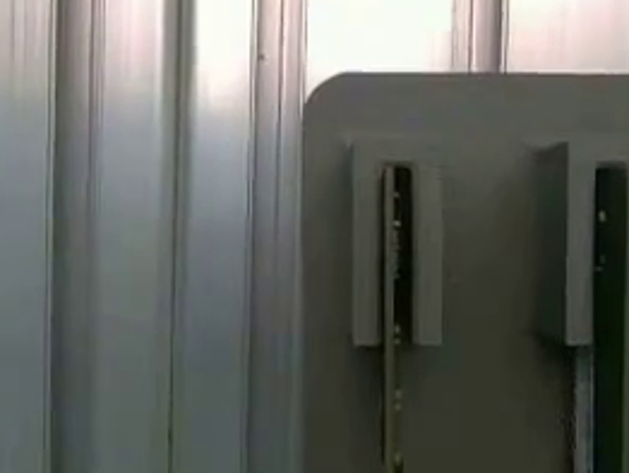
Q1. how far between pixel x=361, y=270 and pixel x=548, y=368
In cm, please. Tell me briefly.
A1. From pixel x=361, y=270 to pixel x=548, y=368 it is 4.6 cm.

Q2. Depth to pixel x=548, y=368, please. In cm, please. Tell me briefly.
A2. Pixel x=548, y=368 appears at a camera distance of 18.1 cm.

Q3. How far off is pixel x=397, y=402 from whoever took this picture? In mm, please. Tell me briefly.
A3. In camera coordinates, pixel x=397, y=402 has a depth of 172 mm.

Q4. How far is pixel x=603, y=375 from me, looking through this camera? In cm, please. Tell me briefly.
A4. Pixel x=603, y=375 appears at a camera distance of 16.3 cm.

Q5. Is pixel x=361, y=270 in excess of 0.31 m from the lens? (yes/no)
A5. No.

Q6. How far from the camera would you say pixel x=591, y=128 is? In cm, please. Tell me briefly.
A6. The estimated depth of pixel x=591, y=128 from the camera is 18.1 cm.

